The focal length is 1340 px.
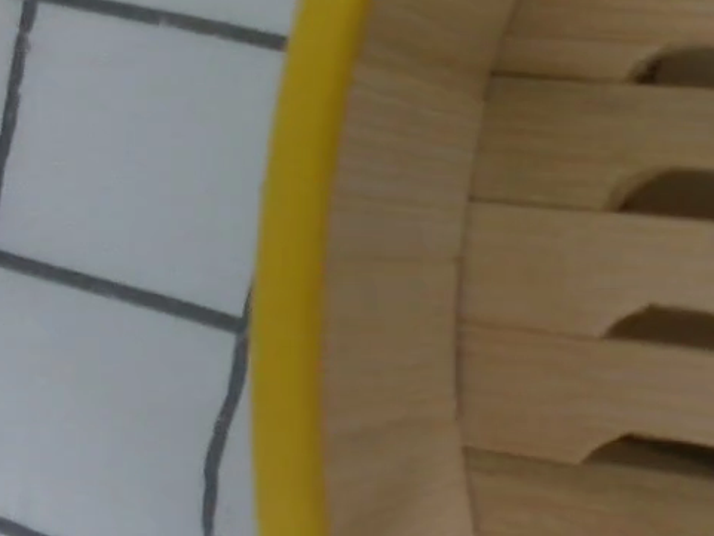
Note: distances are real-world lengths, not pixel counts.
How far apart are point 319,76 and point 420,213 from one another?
0.023 metres

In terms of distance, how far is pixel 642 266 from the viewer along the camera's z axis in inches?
5.35

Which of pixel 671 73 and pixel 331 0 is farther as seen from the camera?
pixel 671 73

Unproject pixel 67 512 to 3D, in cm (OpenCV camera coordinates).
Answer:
(-4.3, 3.7, 21.4)

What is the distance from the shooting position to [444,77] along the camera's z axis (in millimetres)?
132

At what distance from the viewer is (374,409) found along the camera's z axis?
0.420 ft

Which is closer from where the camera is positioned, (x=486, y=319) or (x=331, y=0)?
(x=331, y=0)

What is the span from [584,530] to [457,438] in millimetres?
16

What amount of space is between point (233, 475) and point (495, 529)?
6.5cm

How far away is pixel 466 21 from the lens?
5.18 inches

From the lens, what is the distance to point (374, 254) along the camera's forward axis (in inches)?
4.96

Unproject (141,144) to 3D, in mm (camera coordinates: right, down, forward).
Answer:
(-31, -18, 208)

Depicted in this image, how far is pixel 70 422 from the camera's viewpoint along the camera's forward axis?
21.4 centimetres

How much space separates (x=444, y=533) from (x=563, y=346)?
23 millimetres

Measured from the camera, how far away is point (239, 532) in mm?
200

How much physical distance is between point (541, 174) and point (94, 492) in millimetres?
102

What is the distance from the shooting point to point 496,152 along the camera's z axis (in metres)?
0.141

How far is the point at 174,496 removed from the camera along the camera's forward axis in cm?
20.5

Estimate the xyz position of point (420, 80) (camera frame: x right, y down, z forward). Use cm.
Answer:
(0.6, -1.8, 12.7)
